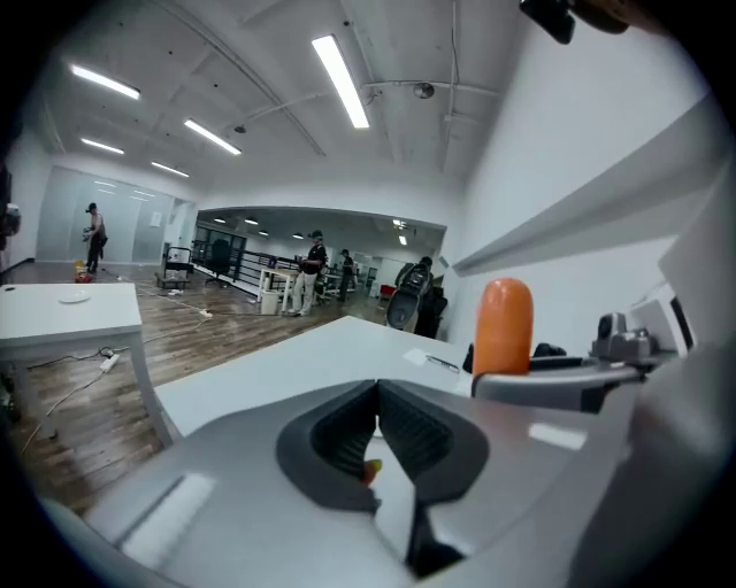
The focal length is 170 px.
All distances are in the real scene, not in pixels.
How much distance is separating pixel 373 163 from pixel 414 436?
345.7cm

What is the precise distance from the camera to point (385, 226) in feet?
13.86

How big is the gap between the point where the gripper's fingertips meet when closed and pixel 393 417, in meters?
0.03

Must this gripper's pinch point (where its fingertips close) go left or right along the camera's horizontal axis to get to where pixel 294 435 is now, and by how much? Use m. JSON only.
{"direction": "left", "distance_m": 0.034}

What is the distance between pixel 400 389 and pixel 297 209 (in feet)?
11.88

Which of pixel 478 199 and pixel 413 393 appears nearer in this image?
pixel 413 393

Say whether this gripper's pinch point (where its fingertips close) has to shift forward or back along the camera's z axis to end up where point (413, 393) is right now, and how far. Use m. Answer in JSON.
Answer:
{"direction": "back", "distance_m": 0.028}

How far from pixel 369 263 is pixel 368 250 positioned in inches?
13.71

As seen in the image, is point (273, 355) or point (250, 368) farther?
point (273, 355)

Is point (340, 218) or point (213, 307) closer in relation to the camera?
point (213, 307)

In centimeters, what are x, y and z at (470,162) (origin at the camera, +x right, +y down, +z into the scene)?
(147.8, -194.6, 201.9)

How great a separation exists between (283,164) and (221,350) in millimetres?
3608

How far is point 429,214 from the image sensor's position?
2496 mm

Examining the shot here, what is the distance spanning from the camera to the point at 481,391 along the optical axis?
8.9 cm

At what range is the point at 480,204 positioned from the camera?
5.099 ft

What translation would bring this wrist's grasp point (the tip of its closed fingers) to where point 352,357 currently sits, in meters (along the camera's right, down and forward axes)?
(-0.071, 0.165, 0.451)

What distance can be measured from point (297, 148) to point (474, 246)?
3.54 metres

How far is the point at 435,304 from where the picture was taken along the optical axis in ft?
7.36

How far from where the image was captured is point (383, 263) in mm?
4512

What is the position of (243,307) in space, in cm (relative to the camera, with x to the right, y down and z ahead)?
(-205.0, 23.0, 241.5)

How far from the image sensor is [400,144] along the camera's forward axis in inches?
84.54

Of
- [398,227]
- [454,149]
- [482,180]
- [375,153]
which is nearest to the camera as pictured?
[482,180]

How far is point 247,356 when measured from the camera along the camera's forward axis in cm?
39.6

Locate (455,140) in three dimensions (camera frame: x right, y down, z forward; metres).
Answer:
(1.117, -2.021, 1.726)

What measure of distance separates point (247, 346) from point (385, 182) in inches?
119.15

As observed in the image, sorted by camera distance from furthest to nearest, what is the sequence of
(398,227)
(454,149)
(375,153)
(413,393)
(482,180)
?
(398,227)
(375,153)
(454,149)
(482,180)
(413,393)

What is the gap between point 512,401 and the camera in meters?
0.07
